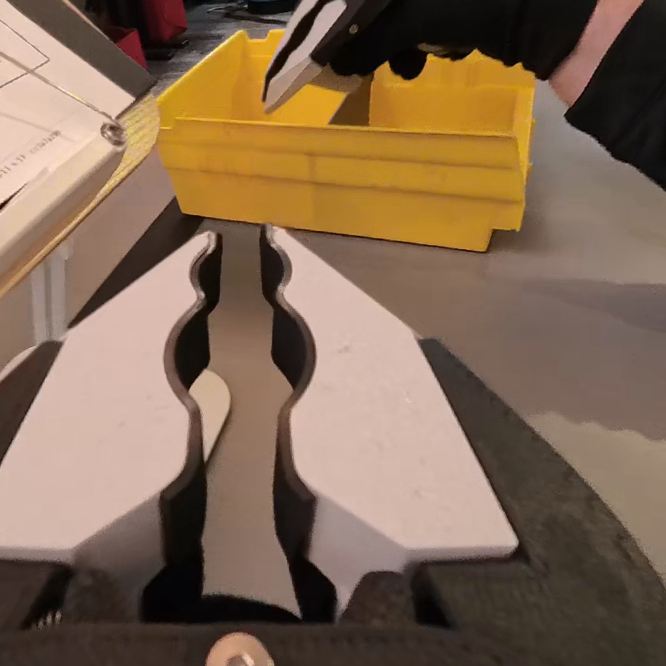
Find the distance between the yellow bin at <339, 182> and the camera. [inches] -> 16.3 inches
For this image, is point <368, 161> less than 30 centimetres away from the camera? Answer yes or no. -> no
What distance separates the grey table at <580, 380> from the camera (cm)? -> 35.3 centimetres
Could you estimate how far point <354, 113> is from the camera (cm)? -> 50.8 centimetres
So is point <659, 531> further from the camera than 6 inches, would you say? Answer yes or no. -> yes
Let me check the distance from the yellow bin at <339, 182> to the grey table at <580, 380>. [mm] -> 207 millimetres
